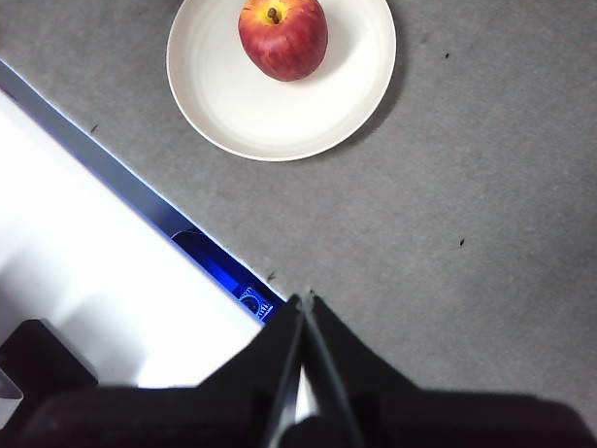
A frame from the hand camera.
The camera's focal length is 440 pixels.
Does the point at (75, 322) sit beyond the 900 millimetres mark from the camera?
no
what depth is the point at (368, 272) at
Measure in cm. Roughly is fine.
approximately 37 centimetres
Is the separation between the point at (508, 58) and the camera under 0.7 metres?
yes
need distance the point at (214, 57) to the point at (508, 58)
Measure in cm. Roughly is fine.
approximately 26 centimetres
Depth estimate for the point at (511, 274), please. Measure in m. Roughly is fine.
approximately 0.35 metres
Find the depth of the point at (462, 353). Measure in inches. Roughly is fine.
approximately 14 inches
